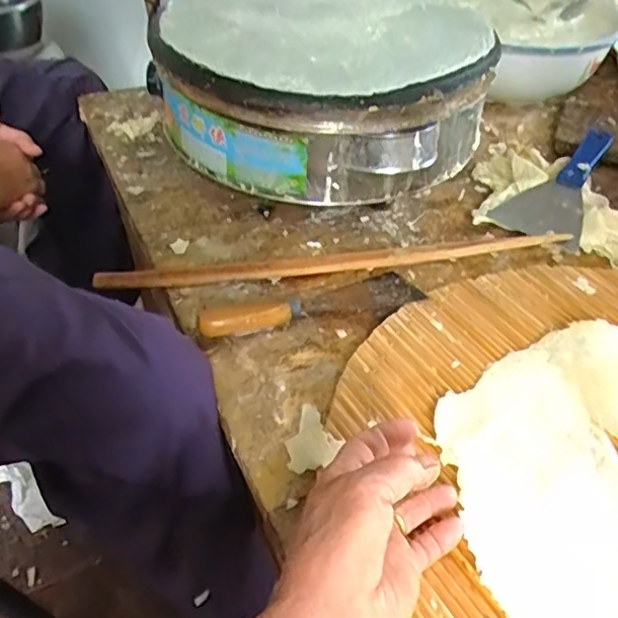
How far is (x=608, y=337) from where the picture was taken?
1.685 ft

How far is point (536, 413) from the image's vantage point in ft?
1.522

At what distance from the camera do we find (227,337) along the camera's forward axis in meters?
0.535

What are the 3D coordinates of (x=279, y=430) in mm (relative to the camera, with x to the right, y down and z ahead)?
(-22, 91, 469)

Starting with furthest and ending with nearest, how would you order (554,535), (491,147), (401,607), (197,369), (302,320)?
(491,147) → (302,320) → (197,369) → (554,535) → (401,607)

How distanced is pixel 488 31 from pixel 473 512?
53.7cm

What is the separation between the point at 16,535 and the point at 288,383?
66.2 centimetres

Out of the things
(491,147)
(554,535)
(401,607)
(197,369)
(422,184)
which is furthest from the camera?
(491,147)

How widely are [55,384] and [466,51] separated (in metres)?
0.510

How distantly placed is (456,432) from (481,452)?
0.87 inches

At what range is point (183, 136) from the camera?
0.678 meters

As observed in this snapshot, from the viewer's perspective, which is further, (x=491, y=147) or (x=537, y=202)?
(x=491, y=147)

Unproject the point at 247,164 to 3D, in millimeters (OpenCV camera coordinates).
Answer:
(-62, -146, 631)

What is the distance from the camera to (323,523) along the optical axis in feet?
0.987

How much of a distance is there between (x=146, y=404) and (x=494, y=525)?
251mm

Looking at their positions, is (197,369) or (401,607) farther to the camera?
(197,369)

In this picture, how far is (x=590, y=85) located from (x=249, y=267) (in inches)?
26.24

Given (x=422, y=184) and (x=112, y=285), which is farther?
(x=422, y=184)

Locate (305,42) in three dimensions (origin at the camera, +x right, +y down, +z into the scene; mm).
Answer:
(-3, -262, 613)

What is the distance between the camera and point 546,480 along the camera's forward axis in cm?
42.3

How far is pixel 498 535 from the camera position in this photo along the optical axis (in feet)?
1.264

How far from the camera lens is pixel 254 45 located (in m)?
0.596

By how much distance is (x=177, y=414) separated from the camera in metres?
0.466
